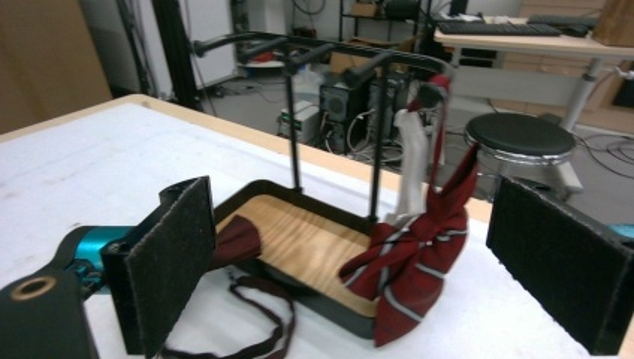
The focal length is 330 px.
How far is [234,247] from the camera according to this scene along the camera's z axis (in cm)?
26.6

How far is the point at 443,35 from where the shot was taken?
4.041ft

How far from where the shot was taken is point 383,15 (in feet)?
9.162

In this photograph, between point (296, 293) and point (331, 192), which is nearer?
point (296, 293)

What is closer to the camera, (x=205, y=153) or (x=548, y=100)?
(x=205, y=153)

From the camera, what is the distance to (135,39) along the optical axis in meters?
1.214

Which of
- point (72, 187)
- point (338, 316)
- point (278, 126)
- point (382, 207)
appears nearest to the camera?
point (338, 316)

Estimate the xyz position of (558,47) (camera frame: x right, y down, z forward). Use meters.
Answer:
(0.802, -0.439, 1.066)

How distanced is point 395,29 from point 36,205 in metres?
3.100

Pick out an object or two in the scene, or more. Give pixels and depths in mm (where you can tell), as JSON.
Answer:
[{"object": "striped tie", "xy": [417, 247]}, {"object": "rack", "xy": [313, 56], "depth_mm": 221}, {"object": "tray", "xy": [299, 240], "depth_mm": 323}]

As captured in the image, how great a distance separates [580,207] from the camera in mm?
1356

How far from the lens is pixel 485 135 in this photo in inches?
39.89

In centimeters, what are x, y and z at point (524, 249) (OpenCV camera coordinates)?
(5.2, 1.7, 8.0)

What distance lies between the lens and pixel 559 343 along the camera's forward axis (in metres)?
0.246

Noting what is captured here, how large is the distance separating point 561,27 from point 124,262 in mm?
1633

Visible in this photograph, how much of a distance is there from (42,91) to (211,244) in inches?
81.23

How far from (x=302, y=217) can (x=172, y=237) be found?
27.7 centimetres

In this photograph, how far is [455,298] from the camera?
0.912 feet
